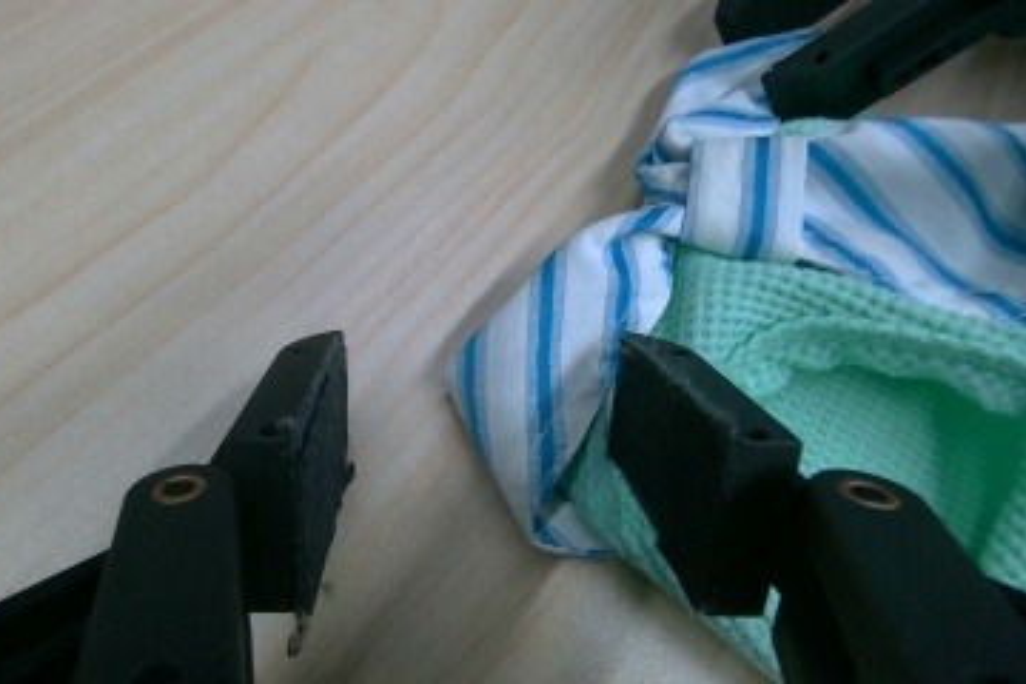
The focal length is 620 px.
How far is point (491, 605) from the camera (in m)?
0.10
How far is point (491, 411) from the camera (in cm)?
10.9
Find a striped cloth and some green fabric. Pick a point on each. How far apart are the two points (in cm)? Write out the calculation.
Striped cloth: pixel (887, 200), depth: about 12.2 cm
Green fabric: pixel (896, 377), depth: about 12.2 cm
Offset in the image plane: about 3.5 cm
Depth offset = 12.2 - 12.2 = 0.0 cm
Distance = sqrt(offset in the image plane^2 + depth offset^2) = sqrt(3.5^2 + 0.0^2) = 3.5 cm
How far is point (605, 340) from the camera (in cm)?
11.0
